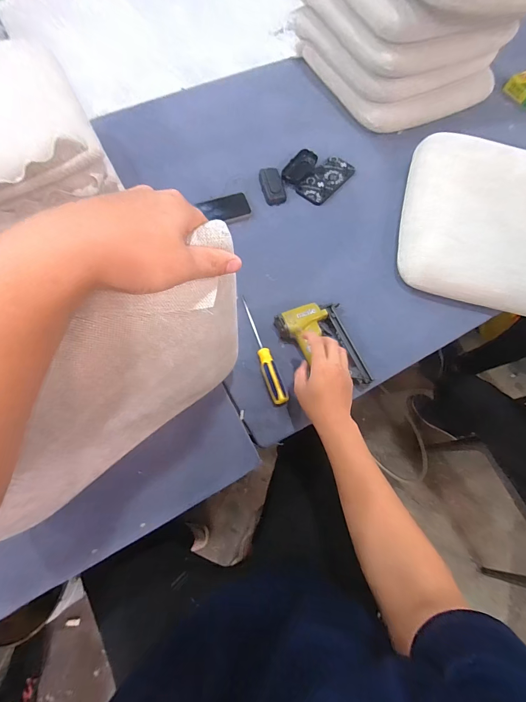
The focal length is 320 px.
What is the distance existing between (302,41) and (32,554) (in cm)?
147.9

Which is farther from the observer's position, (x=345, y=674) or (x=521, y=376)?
(x=521, y=376)

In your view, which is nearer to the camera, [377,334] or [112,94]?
[377,334]

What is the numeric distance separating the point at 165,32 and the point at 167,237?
193.7 centimetres

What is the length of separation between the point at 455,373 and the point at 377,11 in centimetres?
127.1

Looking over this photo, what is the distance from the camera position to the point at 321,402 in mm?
513

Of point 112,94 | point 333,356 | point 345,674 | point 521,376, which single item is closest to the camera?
point 345,674

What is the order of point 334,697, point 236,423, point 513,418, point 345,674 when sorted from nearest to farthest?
point 334,697
point 345,674
point 236,423
point 513,418

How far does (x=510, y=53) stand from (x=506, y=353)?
43.32 inches

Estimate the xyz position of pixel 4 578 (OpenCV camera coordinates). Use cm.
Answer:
(-41.9, 36.9, 51.7)

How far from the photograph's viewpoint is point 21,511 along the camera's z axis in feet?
1.348

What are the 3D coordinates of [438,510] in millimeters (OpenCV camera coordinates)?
(689, 624, 1247)

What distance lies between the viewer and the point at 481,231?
72.3 centimetres

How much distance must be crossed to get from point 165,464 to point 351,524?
32.6 cm

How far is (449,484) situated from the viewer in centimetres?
141.8

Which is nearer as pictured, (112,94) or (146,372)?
(146,372)

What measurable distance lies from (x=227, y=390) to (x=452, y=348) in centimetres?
128.2

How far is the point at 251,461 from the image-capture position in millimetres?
581

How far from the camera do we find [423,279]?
69.3 centimetres

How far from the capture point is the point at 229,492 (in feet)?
4.256

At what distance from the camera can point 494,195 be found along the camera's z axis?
2.517 feet

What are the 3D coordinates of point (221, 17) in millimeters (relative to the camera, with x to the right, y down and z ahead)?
(-203, -1623, 1550)

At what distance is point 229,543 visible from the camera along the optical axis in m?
1.264
